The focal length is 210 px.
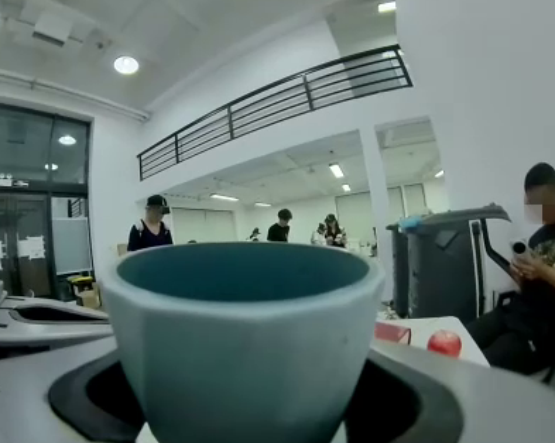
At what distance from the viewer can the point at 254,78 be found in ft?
12.105

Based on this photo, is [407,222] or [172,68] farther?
[172,68]

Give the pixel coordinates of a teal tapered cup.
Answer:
(245, 342)

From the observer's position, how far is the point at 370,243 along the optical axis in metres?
6.579

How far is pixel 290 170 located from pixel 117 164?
4.388 m

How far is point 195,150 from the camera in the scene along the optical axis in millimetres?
4233

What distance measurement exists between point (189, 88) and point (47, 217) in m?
4.498

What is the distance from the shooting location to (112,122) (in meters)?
4.289

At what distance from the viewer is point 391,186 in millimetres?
6646

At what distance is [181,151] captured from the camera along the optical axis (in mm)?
4390

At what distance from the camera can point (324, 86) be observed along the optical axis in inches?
122.69

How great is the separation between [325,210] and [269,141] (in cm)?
393.1

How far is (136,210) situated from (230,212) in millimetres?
3107

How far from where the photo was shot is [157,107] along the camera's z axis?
4.871m

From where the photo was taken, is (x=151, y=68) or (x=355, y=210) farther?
(x=355, y=210)

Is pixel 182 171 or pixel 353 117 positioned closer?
pixel 353 117

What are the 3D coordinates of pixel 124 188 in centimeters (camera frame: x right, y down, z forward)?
(-395.5, -93.3, 464.4)

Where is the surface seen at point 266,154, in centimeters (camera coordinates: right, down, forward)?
(-16.9, -110.3, 340.7)
